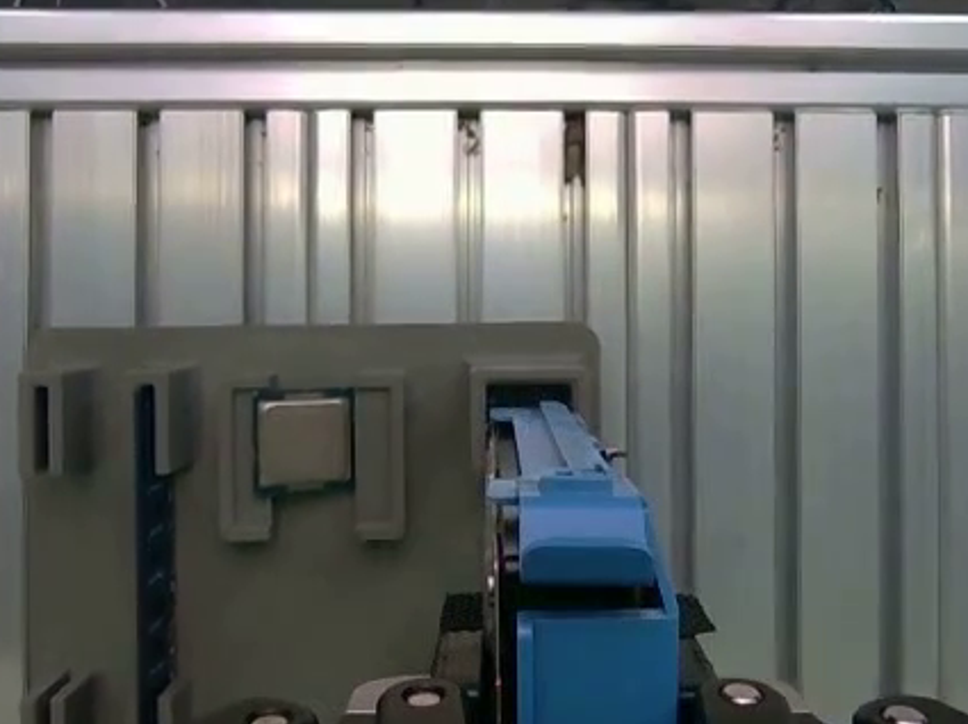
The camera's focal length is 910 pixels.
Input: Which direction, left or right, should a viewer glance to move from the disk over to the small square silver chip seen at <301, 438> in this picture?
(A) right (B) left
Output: B
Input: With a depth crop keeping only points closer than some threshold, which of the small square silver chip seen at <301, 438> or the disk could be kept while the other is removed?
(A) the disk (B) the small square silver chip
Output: A
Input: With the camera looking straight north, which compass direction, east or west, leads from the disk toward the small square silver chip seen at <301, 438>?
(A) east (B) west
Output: B
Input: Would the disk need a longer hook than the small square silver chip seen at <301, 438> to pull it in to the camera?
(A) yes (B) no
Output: B
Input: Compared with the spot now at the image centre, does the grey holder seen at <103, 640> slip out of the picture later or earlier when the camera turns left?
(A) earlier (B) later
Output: B
